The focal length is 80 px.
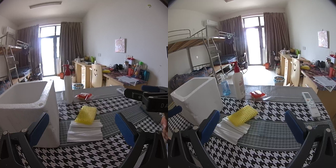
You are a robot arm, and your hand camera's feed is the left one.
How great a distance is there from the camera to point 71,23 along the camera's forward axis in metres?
3.03

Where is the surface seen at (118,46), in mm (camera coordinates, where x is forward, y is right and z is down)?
(1426, 714, -808)

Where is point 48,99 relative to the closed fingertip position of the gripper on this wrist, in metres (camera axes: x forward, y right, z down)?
(0.024, -0.071, -0.014)

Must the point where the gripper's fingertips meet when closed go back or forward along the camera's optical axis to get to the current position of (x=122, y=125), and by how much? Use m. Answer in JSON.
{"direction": "back", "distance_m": 0.047}

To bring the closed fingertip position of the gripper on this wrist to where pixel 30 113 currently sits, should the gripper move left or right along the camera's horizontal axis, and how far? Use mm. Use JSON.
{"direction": "left", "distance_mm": 95}

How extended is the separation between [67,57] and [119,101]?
353.8cm

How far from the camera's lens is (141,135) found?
49mm

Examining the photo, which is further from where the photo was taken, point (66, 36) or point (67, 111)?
point (66, 36)

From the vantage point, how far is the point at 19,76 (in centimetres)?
222.5

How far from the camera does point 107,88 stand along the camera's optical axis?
1.948 feet

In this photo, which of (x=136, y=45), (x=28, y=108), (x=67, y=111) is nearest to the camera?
(x=28, y=108)

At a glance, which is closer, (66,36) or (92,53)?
(92,53)

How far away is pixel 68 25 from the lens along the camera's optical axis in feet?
9.98

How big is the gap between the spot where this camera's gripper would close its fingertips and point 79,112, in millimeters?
209

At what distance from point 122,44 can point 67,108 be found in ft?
5.04

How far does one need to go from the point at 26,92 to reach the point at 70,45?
3.71 metres

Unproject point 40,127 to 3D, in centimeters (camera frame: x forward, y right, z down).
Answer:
(7.3, -5.1, 5.0)

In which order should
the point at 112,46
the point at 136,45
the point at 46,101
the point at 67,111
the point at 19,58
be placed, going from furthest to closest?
the point at 19,58 → the point at 112,46 → the point at 136,45 → the point at 67,111 → the point at 46,101

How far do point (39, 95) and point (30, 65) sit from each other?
360.6 centimetres

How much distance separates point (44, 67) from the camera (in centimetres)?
356.5

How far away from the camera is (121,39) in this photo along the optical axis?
50.37 inches

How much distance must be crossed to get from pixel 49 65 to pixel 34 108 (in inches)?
156.11

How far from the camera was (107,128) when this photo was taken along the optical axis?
0.25 meters

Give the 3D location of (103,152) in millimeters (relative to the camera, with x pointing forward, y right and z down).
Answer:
(162, 60, 197)

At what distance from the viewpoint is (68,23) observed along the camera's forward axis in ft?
9.83

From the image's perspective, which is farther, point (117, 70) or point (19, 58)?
point (19, 58)

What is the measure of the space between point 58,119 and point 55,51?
3.85 meters
